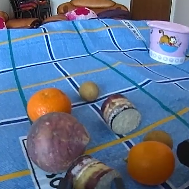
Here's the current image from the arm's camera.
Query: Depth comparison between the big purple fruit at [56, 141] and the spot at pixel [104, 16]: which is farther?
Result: The spot at pixel [104, 16]
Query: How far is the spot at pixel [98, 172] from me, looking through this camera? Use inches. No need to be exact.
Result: 4 inches
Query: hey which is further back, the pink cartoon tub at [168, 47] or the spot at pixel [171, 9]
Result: The spot at pixel [171, 9]
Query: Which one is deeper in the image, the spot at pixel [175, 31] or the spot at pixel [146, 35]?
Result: The spot at pixel [146, 35]
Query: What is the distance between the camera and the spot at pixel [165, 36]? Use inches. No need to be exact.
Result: 15 inches
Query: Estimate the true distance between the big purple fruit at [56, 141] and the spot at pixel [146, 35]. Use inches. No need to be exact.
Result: 17 inches
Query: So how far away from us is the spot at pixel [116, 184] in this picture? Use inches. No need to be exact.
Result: 4 inches
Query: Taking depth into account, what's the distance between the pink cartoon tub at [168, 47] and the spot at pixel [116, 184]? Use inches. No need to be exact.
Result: 14 inches
